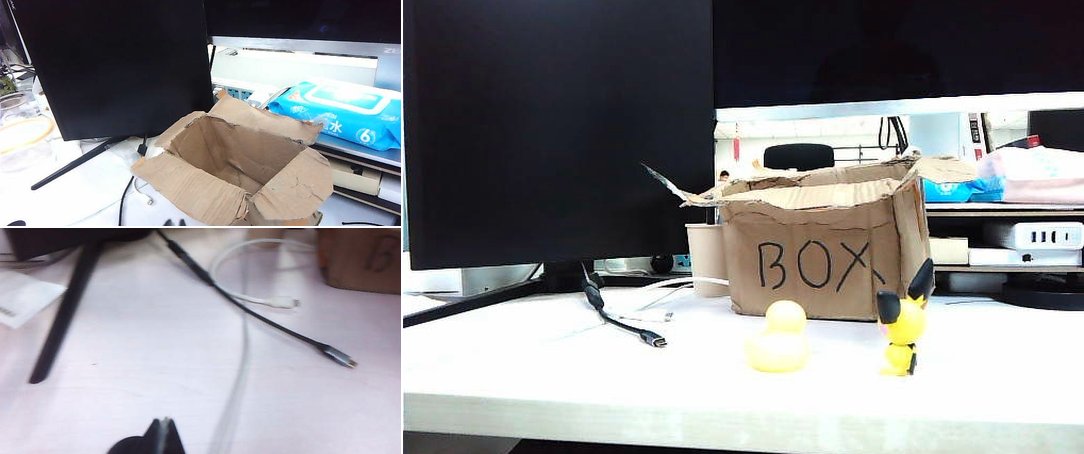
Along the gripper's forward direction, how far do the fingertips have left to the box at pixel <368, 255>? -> 27.6 centimetres.
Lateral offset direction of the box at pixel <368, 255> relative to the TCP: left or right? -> Right.
